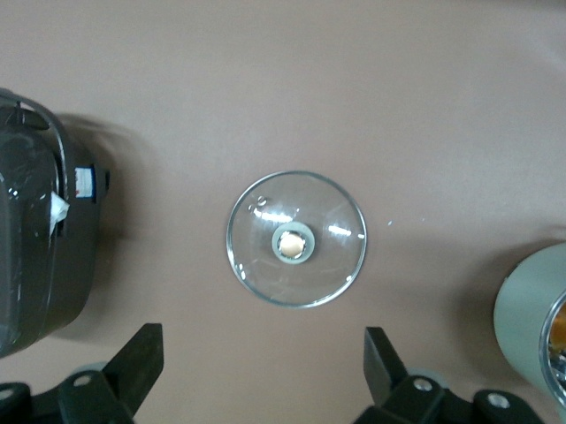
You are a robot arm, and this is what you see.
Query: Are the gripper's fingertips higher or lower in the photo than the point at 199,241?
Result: Lower.
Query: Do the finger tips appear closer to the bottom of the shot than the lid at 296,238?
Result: Yes.
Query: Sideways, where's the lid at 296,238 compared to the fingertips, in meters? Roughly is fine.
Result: Right 0.03 meters.
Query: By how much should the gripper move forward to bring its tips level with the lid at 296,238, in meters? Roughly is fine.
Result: 0.38 meters.
